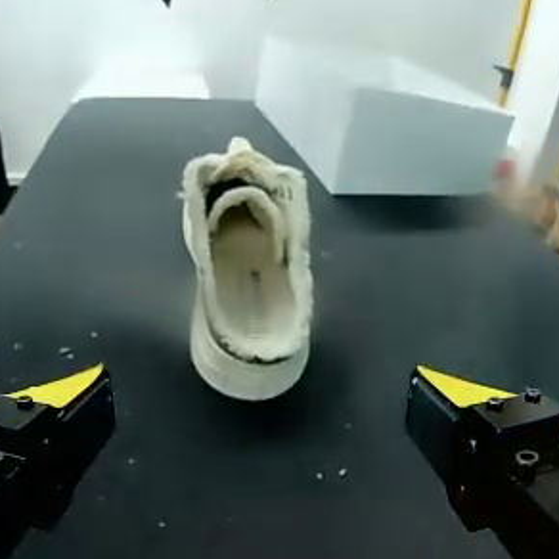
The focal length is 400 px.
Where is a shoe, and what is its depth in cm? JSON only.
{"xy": [247, 257], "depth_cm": 30.2}
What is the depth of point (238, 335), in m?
0.234
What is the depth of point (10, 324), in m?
0.255
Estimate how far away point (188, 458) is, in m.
0.201
